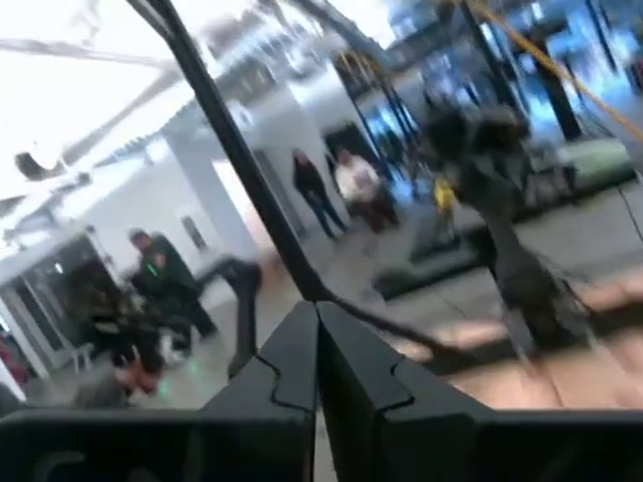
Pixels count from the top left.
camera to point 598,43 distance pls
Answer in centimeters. Approximately 505 centimeters.
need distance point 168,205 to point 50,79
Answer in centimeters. My estimate is 186 centimeters.
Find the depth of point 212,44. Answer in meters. Estimated at 4.84 meters.
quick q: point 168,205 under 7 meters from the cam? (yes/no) Yes.
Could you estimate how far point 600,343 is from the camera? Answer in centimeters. Point 600,343 sits about 75 centimeters away.
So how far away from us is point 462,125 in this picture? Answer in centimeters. Point 462,125 sits about 58 centimeters away.
